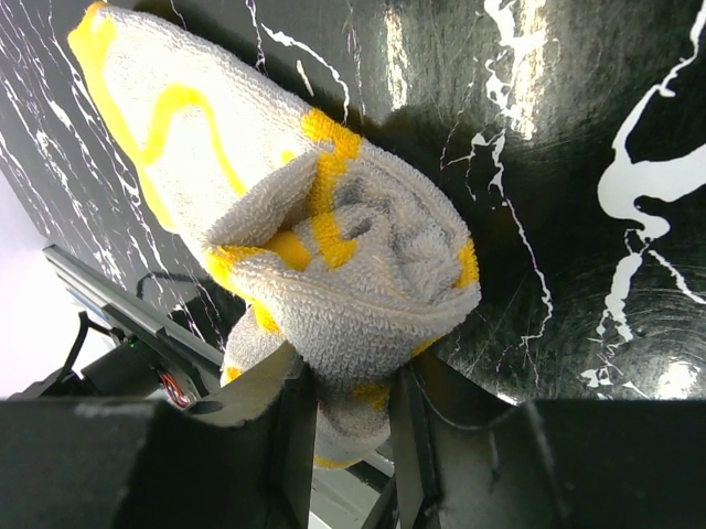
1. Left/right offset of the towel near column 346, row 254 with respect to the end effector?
0.1 cm to the left.
